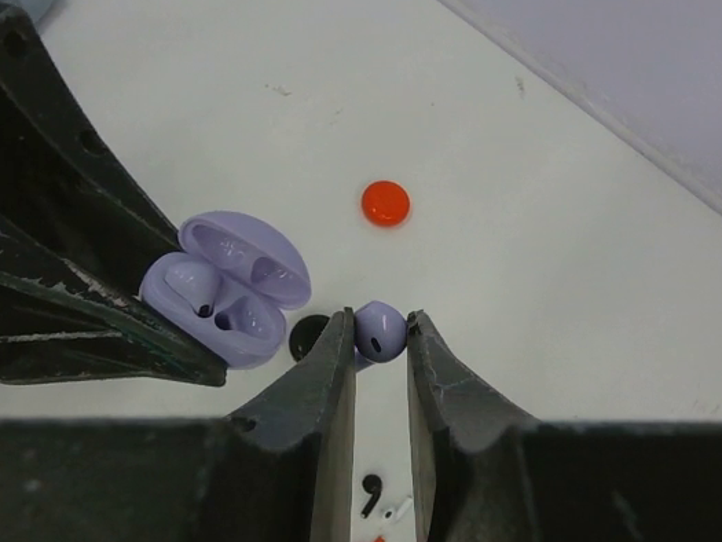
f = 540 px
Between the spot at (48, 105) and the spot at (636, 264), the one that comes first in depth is the spot at (48, 105).
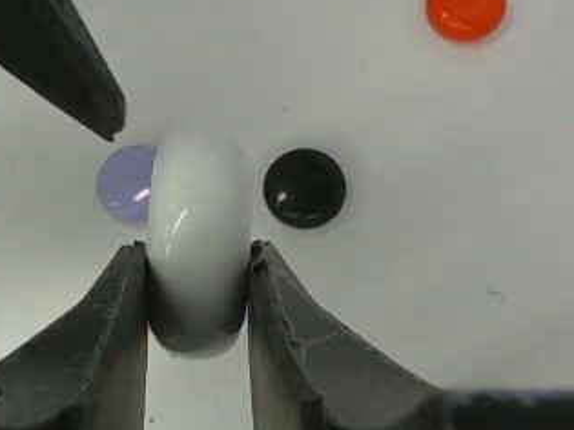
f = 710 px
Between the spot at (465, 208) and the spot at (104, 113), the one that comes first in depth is the spot at (104, 113).
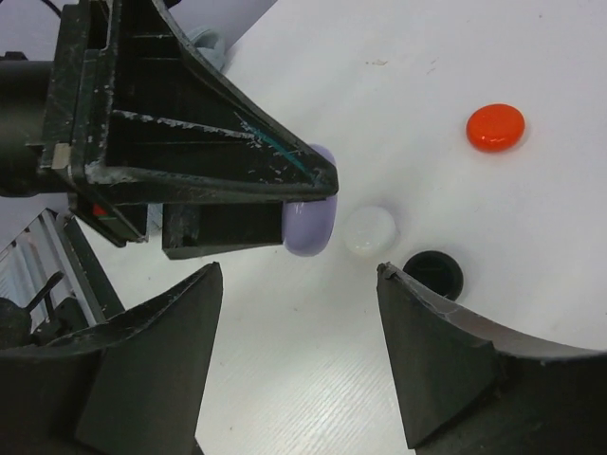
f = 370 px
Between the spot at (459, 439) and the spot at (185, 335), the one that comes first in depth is the spot at (459, 439).
